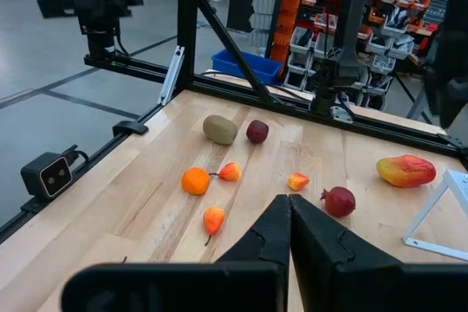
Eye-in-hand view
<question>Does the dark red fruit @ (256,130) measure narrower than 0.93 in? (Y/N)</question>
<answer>N</answer>
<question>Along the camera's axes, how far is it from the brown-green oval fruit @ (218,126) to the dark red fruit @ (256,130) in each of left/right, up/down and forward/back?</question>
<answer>2.9 in to the right, 0.2 in down and 0.9 in forward</answer>
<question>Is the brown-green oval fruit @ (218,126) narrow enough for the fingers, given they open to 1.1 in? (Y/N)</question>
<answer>N</answer>
